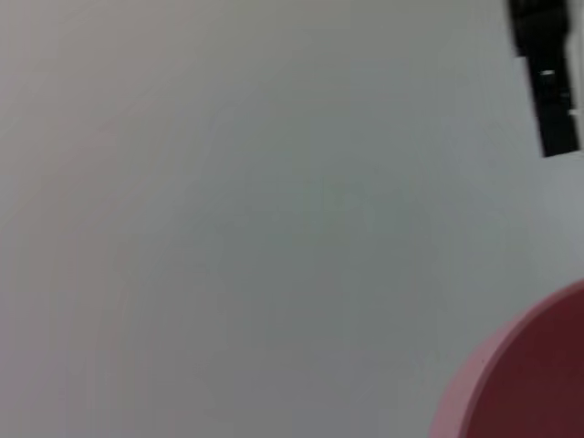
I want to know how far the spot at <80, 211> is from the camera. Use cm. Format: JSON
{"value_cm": 36}

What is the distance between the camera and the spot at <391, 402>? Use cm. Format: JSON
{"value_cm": 38}

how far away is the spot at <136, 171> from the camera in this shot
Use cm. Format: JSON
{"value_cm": 36}

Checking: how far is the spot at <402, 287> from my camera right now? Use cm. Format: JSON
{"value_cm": 39}

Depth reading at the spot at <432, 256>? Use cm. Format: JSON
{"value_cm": 40}

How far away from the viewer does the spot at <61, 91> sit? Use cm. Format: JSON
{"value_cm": 36}

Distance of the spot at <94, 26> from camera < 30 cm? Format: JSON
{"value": false}

